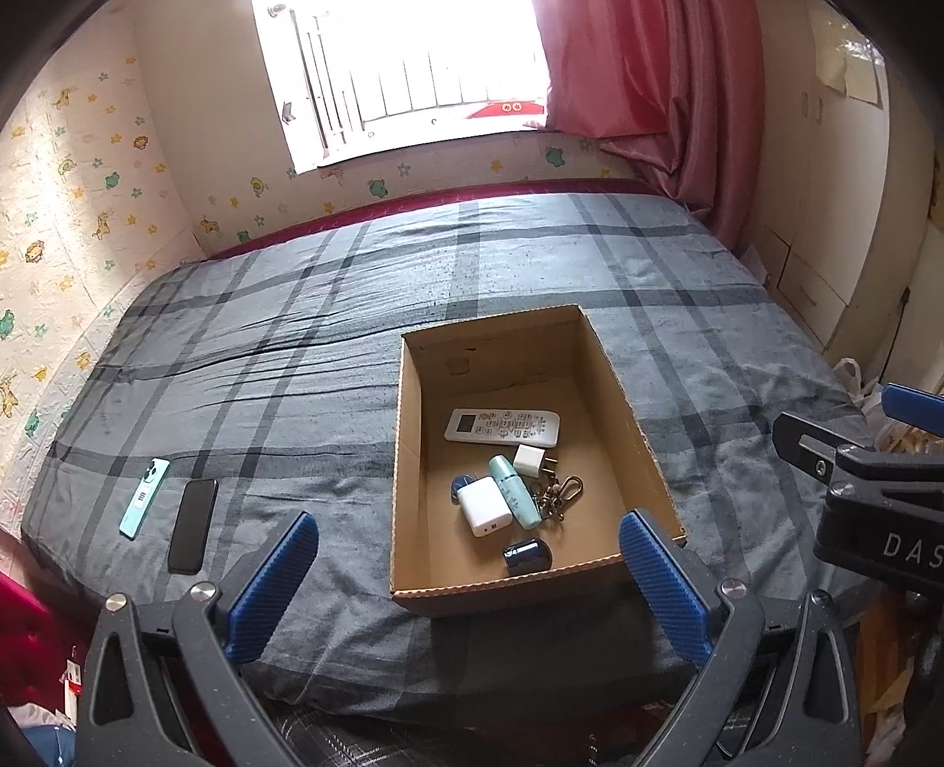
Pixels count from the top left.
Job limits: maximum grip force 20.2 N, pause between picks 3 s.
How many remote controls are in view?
One
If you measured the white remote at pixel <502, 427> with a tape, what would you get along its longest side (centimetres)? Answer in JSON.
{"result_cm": 13.7}
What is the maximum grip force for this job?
20.2 N
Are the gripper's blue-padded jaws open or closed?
Open
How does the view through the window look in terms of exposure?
Overexposed, mostly washed out white
